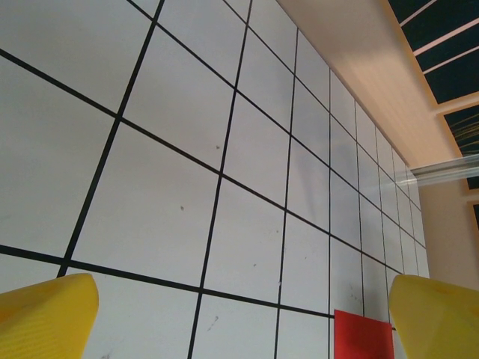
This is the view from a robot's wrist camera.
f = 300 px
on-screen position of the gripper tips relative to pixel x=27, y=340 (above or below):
above
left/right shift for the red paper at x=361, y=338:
16.5 cm right
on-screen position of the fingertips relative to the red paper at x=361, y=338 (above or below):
above
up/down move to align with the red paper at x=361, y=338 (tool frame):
29.4 cm down
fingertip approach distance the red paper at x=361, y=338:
19.3 cm
